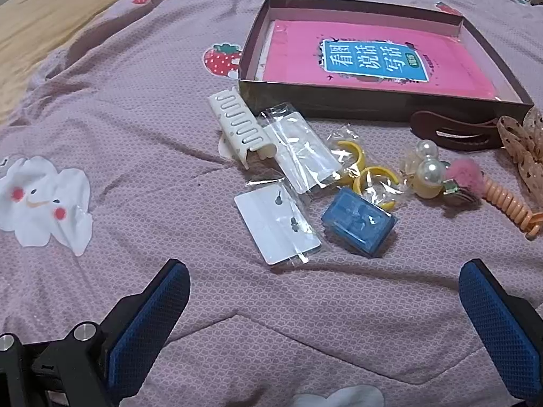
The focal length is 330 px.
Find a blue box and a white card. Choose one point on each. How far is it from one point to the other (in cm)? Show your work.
Blue box: at (359, 222), depth ≈ 21.3 cm
White card: at (274, 225), depth ≈ 22.4 cm
Gap across the image ≈ 5.7 cm
Depth gap = 22.4 − 21.3 = 1.1 cm
Straight-line distance = √(gap across the image² + depth gap²) = √(5.7² + 1.1²) = 5.8 cm
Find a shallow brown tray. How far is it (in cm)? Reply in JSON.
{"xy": [378, 103], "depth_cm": 28.9}
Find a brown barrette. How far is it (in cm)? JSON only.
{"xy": [453, 134], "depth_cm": 28.8}
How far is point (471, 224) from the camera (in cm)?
24.1
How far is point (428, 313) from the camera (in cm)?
19.9
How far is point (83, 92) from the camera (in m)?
0.317
